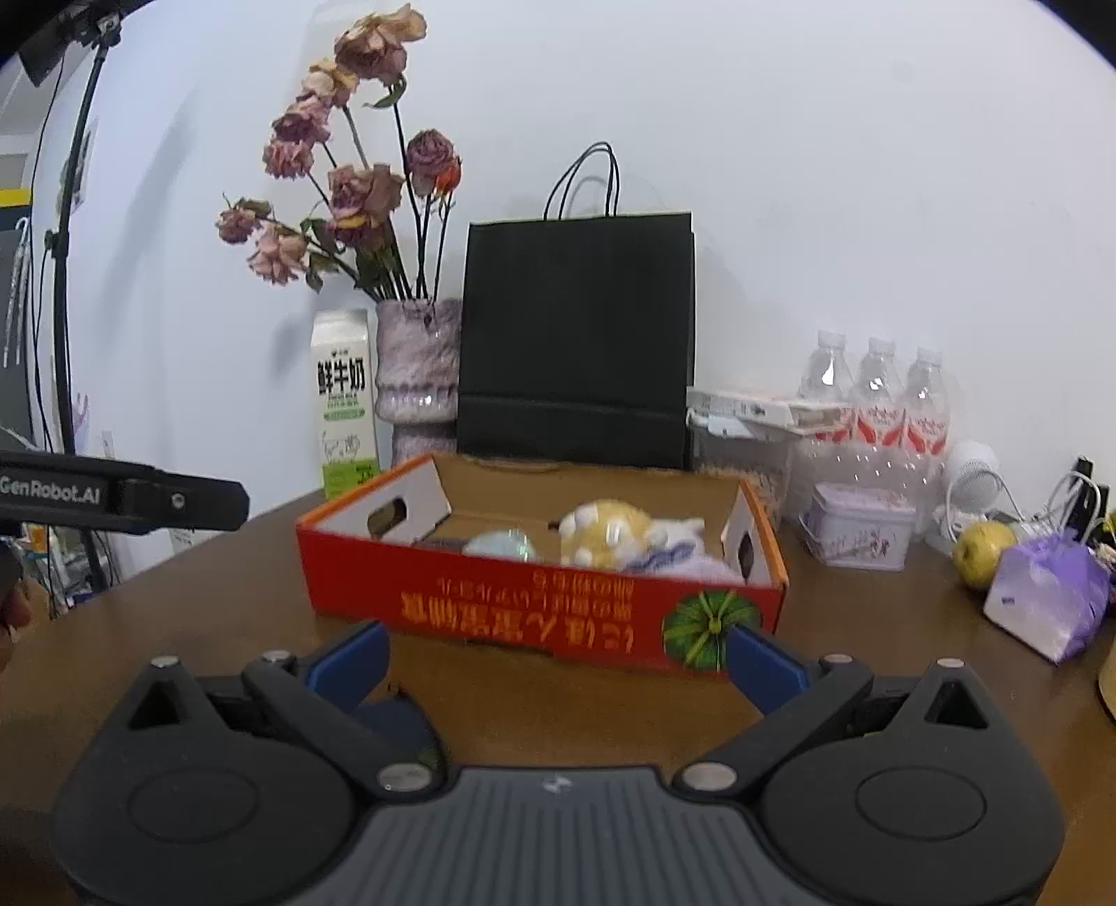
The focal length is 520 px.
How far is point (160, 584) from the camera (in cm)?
38.1
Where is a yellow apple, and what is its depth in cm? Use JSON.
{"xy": [984, 548], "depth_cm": 36.7}
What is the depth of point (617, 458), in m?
0.533
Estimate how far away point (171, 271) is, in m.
0.851
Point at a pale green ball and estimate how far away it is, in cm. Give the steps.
Pixel: (501, 544)
Edge pixels: (470, 538), (534, 547)
Apparent size = √((534 - 470)² + (547 - 538)²) = 65 px
Physical size ≈ 4.2 cm
Depth = focal length · physical size / apparent size = 520 · 4.2 / 65 = 33.6 cm
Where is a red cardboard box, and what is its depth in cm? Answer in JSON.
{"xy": [531, 607], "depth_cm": 31.3}
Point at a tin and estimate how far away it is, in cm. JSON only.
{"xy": [858, 534], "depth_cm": 44.5}
